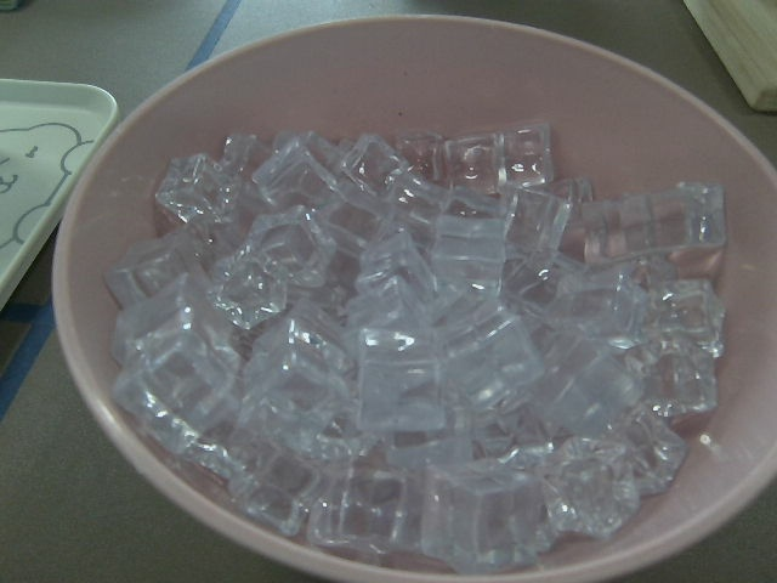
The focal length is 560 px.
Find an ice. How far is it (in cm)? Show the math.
Pixel: (684, 218)
Edge pixels: (650, 194), (657, 252)
Size in pixels = sqrt((657 - 650)^2 + (252 - 194)^2) = 58 px
Physical size: about 2.0 cm
Distance from the camera = focal length * physical size / size in pixels = 560 * 2.0 / 58 = 19.3 cm
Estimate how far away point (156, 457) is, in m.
0.121
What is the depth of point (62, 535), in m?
0.190
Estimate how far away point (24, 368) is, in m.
0.228
